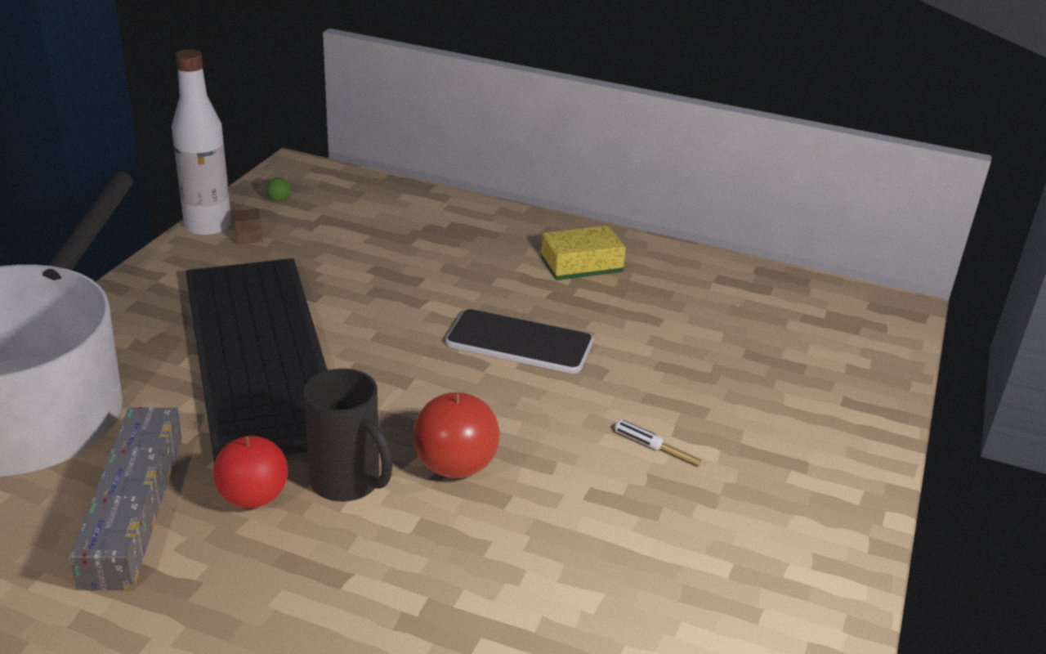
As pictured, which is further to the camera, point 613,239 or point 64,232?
point 64,232

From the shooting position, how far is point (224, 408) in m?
1.16

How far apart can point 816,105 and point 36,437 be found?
10.368ft

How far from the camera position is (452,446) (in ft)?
3.50

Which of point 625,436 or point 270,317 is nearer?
point 625,436

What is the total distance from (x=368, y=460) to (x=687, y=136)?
2.563 feet

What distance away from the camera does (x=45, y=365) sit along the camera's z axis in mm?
1039

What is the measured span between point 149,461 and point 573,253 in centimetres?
58.5

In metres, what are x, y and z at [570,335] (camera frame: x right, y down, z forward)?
(0.055, 0.010, 1.314)

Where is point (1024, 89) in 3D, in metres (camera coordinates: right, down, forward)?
(1.743, -0.825, 3.984)

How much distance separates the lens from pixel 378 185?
63.79 inches

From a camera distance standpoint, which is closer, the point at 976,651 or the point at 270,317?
the point at 270,317

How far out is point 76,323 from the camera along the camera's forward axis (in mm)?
1206

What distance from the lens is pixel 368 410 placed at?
1034 mm

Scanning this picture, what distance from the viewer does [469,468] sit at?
3.542 feet

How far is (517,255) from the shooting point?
58.11 inches

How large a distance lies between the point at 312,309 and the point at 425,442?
1.110 ft
